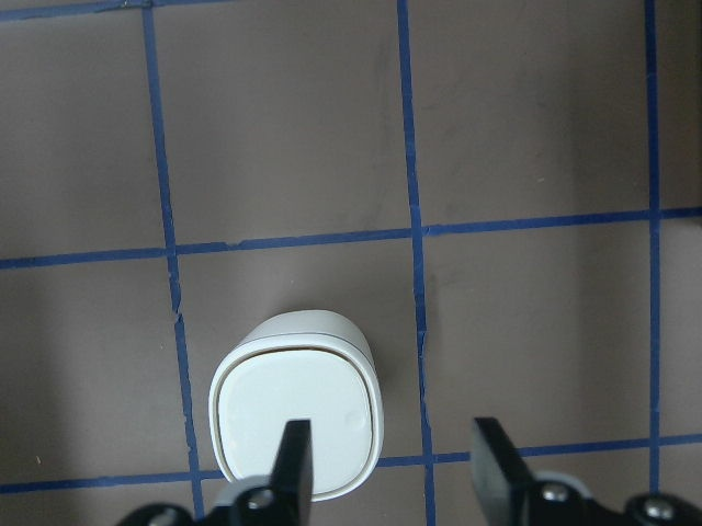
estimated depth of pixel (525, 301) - 51.0cm
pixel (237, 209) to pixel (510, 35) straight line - 30.9cm
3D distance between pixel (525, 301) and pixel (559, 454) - 16.8cm
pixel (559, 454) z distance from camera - 53.0cm
